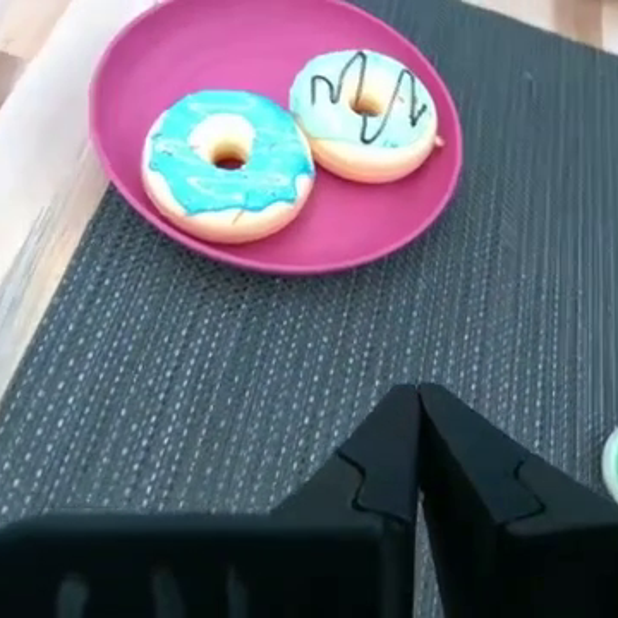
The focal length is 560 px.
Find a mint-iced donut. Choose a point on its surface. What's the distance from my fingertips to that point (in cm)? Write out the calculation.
Where the fingertips would meet: at (420, 412), depth ~ 11.0 cm
Mint-iced donut: at (230, 172), depth ~ 26.4 cm
Forward = object depth - fingertip depth = 26.4 - 11.0 = 15.4 cm
Right of the fingertips ~ -7.6 cm
Down from the fingertips ~ -8.7 cm
Total distance = sqrt(forward**2 + right**2 + down**2) = sqrt(15.4**2 + (-7.6)**2 + (-8.7)**2) = 19.3 cm
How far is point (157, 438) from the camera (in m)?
0.240
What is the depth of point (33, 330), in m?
0.247
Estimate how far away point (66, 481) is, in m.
0.226
